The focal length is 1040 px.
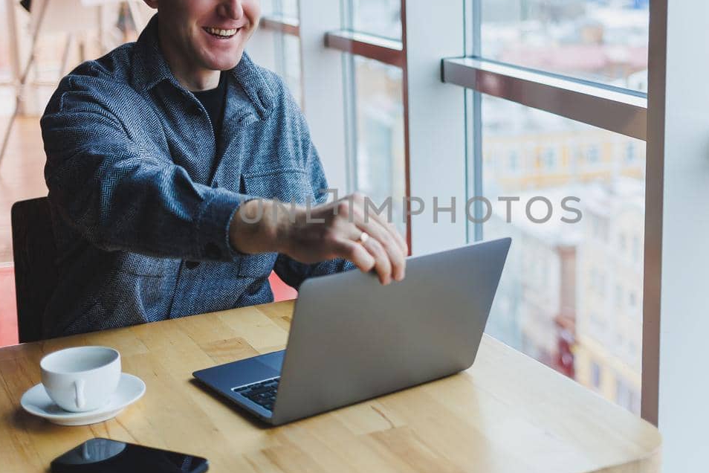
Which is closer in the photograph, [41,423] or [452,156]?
[41,423]

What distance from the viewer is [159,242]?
1.37m

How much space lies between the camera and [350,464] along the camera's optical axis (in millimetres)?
1109

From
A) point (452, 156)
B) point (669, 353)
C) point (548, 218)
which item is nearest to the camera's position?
point (669, 353)

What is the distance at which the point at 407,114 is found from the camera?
277 centimetres

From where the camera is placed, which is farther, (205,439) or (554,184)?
(554,184)

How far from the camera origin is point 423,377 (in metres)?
1.31

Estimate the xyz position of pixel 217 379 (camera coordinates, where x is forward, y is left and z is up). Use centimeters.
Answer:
(134, 17, -18)

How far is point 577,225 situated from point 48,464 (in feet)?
4.44

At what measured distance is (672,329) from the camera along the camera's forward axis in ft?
5.29

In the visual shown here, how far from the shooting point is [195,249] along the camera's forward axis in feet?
4.37

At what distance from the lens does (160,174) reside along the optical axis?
4.52 ft

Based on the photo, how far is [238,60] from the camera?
1780 mm

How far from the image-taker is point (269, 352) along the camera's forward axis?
4.78ft

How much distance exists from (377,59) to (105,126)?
1827 millimetres

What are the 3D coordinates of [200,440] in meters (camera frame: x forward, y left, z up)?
(1.19, 0.17, -0.23)

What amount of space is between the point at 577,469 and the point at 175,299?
849 mm

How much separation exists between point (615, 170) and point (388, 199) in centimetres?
45

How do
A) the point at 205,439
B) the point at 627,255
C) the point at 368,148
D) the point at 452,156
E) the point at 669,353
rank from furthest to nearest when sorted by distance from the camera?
the point at 368,148
the point at 452,156
the point at 627,255
the point at 669,353
the point at 205,439

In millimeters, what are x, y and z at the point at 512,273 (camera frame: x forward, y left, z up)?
(2583, -393, -92)

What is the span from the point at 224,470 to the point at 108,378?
0.22m

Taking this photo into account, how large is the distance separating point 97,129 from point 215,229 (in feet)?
1.07

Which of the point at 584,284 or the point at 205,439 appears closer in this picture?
the point at 205,439
